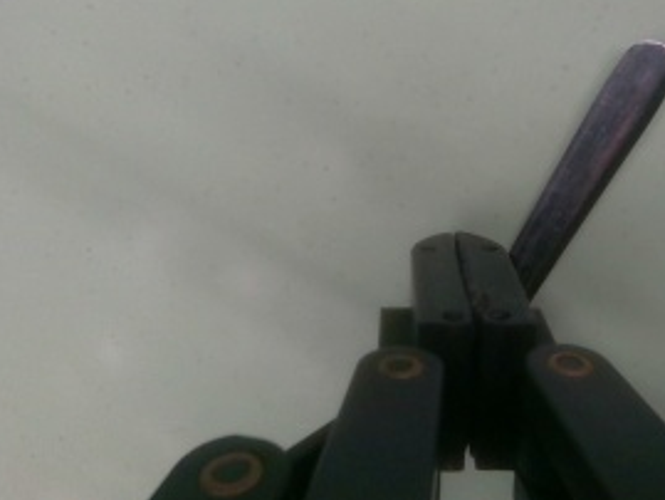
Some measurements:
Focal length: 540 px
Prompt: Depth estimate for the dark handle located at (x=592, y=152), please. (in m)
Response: Approximately 0.091 m.

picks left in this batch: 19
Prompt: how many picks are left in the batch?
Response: 19 picks left

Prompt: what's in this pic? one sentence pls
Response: A black robotic gripper over a pale speckled surface, with a long dark handle-like object sticking out at the right.

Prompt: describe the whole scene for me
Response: A dark gripper with its jaws closed reaches in from the bottom of the frame over a pale, lightly speckled surface. A long, dark, slightly shiny object, like a utensil handle, angles up to the right from behind the jaw tips. The rest of the surface looks empty apart from faint shadows.

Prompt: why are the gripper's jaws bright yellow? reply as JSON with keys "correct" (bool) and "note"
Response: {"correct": false, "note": "The jaws aren't bright yellow, they're black or very dark grey."}

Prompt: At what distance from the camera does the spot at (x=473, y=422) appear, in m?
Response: Approximately 0.076 m.

